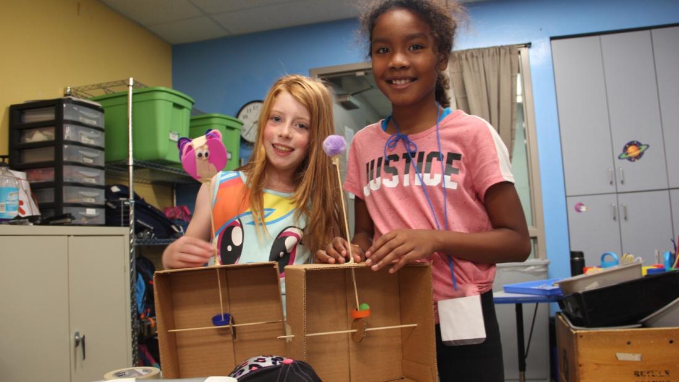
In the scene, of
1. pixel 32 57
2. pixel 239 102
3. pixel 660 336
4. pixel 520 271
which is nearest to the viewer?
pixel 660 336

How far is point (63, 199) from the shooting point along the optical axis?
2.68 m

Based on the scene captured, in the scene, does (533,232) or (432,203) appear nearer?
(432,203)

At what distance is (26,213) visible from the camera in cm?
253

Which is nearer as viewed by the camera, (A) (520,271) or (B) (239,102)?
(A) (520,271)

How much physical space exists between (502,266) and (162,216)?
7.74 ft

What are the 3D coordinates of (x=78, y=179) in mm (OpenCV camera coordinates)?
(-1432, -64, 2803)

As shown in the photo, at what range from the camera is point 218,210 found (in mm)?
1252

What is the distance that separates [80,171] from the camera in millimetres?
2820

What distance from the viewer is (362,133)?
118 cm

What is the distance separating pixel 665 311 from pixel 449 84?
2.94 feet

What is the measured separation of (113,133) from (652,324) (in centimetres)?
304

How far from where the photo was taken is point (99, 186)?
2.92 meters

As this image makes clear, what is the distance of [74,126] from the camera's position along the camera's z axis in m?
2.78

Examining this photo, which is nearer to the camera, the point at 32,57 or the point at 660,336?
the point at 660,336

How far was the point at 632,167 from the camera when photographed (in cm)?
366

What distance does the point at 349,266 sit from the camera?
85cm

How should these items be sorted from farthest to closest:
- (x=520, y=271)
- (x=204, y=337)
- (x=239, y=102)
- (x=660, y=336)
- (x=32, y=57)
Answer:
(x=239, y=102) → (x=520, y=271) → (x=32, y=57) → (x=660, y=336) → (x=204, y=337)

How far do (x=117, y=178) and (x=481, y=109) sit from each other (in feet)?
8.93

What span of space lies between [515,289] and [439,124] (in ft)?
5.27

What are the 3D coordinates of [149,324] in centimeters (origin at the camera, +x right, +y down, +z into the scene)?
(-116, 82, 313)

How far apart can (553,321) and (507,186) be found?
292 cm

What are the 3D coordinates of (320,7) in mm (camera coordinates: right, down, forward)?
(-144, -1407, 3906)
